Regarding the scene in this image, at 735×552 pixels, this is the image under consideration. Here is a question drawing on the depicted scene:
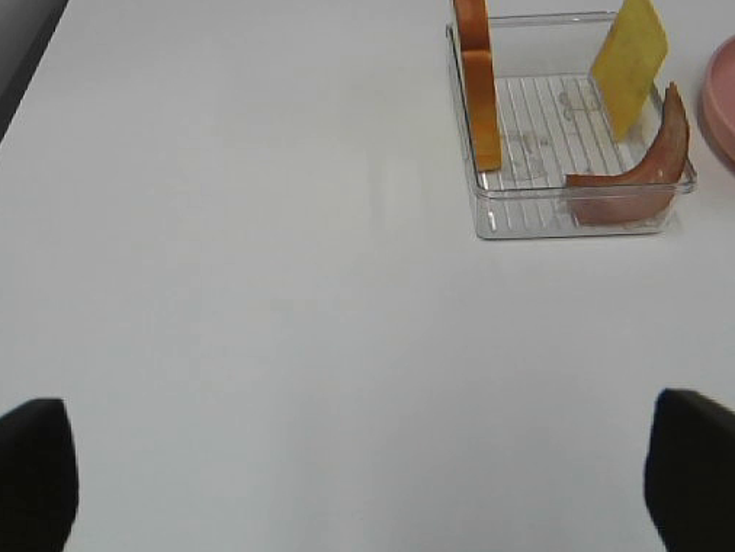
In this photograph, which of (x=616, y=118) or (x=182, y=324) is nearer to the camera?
(x=182, y=324)

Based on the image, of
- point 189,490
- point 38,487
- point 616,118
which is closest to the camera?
point 38,487

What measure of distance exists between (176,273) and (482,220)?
203 millimetres

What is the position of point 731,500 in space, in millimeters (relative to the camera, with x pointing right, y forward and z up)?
(49, 100, -30)

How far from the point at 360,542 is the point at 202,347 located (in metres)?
0.147

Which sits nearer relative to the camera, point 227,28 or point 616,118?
point 616,118

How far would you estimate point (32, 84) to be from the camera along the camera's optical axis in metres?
0.589

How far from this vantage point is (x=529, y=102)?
56.1 cm

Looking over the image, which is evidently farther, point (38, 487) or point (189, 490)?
point (189, 490)

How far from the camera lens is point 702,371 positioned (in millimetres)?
408

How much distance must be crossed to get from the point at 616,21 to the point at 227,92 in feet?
0.998

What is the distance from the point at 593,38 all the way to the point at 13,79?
20.56 inches

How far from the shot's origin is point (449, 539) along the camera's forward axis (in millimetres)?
352

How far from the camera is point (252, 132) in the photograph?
546 mm

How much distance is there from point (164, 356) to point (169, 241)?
91 millimetres

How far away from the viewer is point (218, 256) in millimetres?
469

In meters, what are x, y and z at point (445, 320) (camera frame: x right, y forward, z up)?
(0.047, 0.433, -0.027)

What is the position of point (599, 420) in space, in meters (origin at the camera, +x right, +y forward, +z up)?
(0.124, 0.390, -0.077)

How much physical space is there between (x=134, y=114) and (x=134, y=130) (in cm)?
2.0

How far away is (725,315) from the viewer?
43.2 cm

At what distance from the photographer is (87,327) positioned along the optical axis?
1.429 feet

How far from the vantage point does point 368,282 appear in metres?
0.453

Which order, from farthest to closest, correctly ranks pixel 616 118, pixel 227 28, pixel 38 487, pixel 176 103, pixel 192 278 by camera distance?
pixel 227 28 → pixel 176 103 → pixel 616 118 → pixel 192 278 → pixel 38 487
